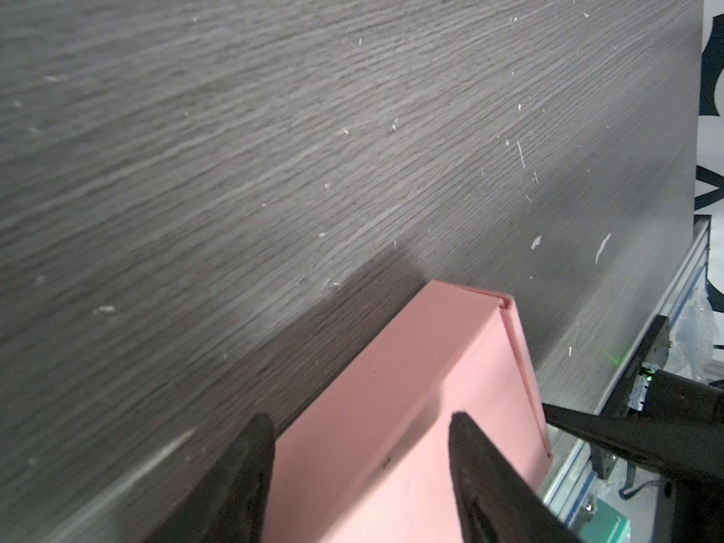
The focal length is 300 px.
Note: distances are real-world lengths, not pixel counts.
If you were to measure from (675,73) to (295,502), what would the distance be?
48.1 cm

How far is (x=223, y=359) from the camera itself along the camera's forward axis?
0.336ft

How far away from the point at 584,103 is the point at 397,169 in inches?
6.98

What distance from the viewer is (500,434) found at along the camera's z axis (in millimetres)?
115

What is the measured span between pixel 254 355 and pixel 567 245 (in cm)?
23.0

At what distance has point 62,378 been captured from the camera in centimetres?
8.0

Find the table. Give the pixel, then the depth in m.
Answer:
[149, 188], 0.084 m

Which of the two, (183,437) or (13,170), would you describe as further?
(183,437)

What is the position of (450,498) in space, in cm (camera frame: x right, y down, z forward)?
(2.9, 7.1, 10.4)

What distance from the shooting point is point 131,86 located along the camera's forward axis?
78 mm

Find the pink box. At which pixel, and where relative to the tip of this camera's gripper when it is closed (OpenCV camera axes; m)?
[407, 399], offset (0.016, -0.010, 0.000)

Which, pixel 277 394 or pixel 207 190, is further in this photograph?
pixel 277 394

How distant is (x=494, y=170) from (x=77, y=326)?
184 mm

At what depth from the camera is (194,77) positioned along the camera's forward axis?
0.085m

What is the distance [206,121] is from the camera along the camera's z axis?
89 mm

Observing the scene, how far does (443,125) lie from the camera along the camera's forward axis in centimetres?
14.1

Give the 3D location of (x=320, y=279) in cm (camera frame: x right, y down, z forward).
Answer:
(-1.6, 0.3, 11.8)

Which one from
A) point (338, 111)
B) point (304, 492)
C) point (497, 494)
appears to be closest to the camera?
point (497, 494)

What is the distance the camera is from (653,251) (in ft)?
1.160
